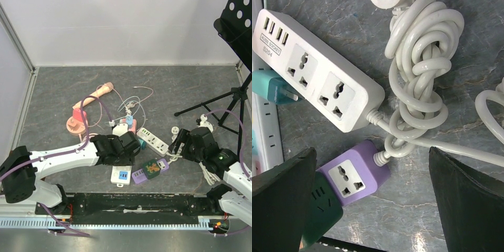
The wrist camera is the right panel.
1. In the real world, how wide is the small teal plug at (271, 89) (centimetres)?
2.9cm.
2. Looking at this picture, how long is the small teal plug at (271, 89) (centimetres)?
5.2cm.
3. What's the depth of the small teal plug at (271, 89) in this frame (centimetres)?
23.8cm.
